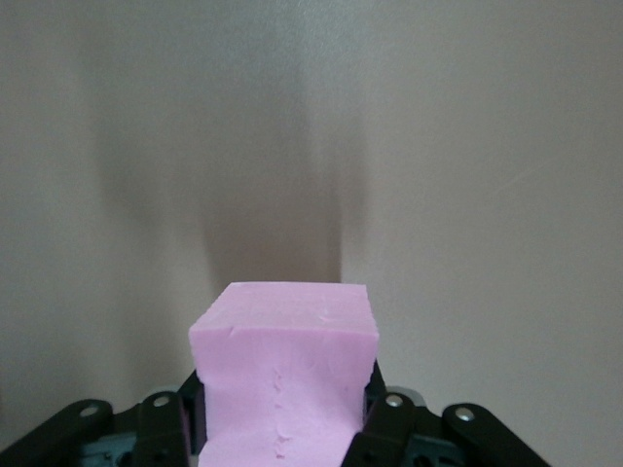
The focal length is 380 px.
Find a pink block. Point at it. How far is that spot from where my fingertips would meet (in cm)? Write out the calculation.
Where the fingertips would meet: at (290, 380), depth ≈ 16.4 cm
Pink block: at (284, 350), depth ≈ 12.4 cm
Ahead = object depth - fingertip depth = 12.4 - 16.4 = -4.0 cm
Right of the fingertips ≈ 0.1 cm
Down from the fingertips ≈ -2.5 cm
Total distance = sqrt(ahead^2 + right^2 + down^2) = sqrt((-4.0)^2 + 0.1^2 + (-2.5)^2) = 4.7 cm
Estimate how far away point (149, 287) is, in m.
0.215
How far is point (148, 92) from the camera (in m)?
0.199
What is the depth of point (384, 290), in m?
0.223
